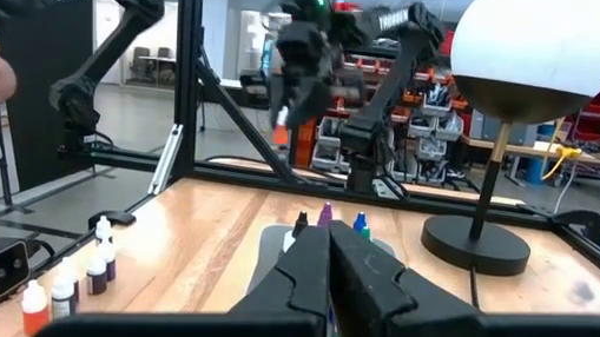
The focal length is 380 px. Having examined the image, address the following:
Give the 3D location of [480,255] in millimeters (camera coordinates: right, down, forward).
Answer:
(247, 119, 530)

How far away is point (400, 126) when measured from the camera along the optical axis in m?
2.308

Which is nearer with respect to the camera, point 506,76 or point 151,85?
point 506,76

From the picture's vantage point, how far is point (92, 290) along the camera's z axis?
1.265 ft

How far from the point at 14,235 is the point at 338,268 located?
2.573 metres

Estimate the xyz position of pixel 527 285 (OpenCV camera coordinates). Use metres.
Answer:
(0.302, 0.156, 0.514)

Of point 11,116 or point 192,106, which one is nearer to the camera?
point 192,106

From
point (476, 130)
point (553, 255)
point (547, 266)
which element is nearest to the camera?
point (547, 266)

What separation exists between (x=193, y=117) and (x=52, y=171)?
253.9 cm

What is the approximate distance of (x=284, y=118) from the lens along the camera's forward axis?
0.483 metres

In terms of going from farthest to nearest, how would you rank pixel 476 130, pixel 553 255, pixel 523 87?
pixel 476 130 → pixel 553 255 → pixel 523 87

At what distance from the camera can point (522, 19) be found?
1.502 ft

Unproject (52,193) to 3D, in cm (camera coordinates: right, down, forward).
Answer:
(-175.1, 17.9, 264.7)

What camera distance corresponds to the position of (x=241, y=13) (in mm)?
4612

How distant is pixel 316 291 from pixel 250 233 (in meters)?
0.512

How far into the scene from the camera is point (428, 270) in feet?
1.718

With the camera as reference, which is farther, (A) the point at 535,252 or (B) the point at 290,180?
(B) the point at 290,180

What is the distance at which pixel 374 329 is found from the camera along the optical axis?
0.063m

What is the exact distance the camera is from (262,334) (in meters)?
0.034

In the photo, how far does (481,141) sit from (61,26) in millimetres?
2818

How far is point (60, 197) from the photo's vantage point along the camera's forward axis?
2.620 meters

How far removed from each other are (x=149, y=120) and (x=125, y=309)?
367.3 cm

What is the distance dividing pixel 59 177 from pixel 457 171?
2818 mm
